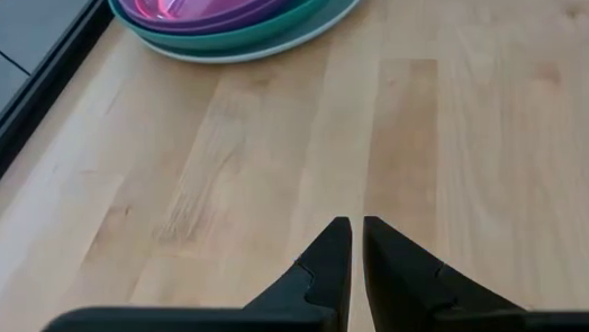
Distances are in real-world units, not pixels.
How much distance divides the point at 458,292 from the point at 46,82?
40.7 centimetres

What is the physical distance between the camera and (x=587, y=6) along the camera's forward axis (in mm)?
303

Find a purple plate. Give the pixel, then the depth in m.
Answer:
(255, 12), 0.313 m

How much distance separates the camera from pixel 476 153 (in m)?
0.248

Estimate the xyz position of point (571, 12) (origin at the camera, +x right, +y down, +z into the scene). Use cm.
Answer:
(24.3, -13.5, 30.3)

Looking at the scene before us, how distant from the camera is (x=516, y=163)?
0.238 meters

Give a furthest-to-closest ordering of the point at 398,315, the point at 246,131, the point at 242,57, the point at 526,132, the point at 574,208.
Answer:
1. the point at 242,57
2. the point at 246,131
3. the point at 526,132
4. the point at 574,208
5. the point at 398,315

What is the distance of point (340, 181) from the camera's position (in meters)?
0.257

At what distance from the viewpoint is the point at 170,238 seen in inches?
10.21

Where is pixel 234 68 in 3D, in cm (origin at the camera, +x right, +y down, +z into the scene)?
(-5.5, -8.9, 34.1)

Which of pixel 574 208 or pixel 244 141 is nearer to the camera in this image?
pixel 574 208

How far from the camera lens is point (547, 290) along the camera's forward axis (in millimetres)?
193

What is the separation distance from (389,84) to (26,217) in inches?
11.94

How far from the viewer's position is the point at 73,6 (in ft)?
7.495

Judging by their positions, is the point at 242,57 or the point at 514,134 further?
the point at 242,57

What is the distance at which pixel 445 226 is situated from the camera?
225mm

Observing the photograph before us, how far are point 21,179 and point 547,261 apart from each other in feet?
1.292

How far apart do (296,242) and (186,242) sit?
7.7 cm
